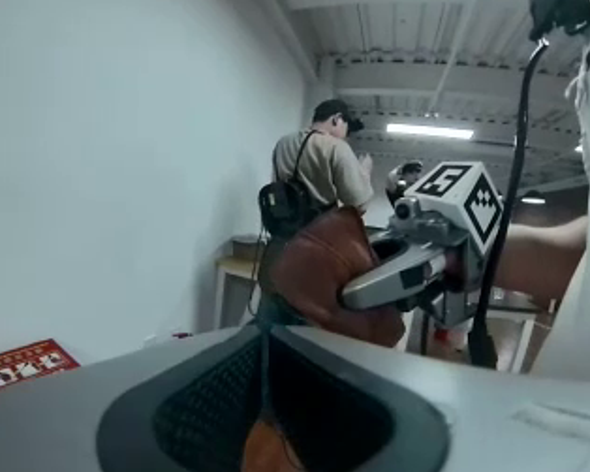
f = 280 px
> Roughly how far is the spot at (x=237, y=395) from the spot at (x=275, y=119) in the actual scene? A rough figure will do. Use a full sentence.
The spot at (x=237, y=395) and the spot at (x=275, y=119) are 1.97 m apart.
> Work out how much farther the spot at (x=222, y=173) lies from the camera than the spot at (x=166, y=228) does. A rough figure will do. Use a full sentence.
The spot at (x=222, y=173) sits deeper in the scene than the spot at (x=166, y=228), by 0.31 m.
> Say how far the spot at (x=459, y=207) is from the spot at (x=222, y=173). A rough figure will do. Use a full sentence.
The segment joining the spot at (x=459, y=207) and the spot at (x=222, y=173) has a length of 1.27 m.
> Depth to the spot at (x=275, y=119), please. A rough figure will do. Use a full sentence.
The spot at (x=275, y=119) lies at roughly 1.86 m from the camera.
> I need to know which of the spot at (x=459, y=207) and the spot at (x=237, y=395) is farther from the camera. Use a full sentence.
When the spot at (x=459, y=207) and the spot at (x=237, y=395) are compared by camera distance, the farther is the spot at (x=459, y=207).
